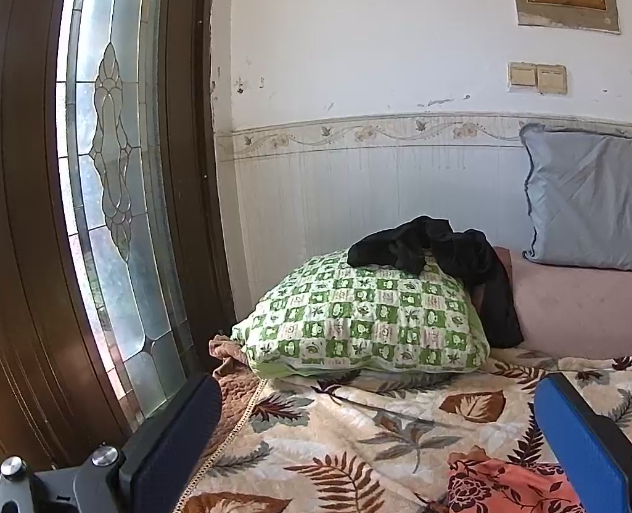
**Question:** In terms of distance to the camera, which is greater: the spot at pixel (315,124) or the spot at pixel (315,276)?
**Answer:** the spot at pixel (315,124)

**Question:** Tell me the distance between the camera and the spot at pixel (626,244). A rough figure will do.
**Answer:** 28 inches

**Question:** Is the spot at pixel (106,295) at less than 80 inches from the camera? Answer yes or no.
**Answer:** yes

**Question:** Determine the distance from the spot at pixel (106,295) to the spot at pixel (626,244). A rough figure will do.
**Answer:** 53 inches

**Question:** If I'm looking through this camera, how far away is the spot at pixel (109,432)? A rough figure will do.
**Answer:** 33 inches

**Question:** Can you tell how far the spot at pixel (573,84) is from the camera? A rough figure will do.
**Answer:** 31 inches

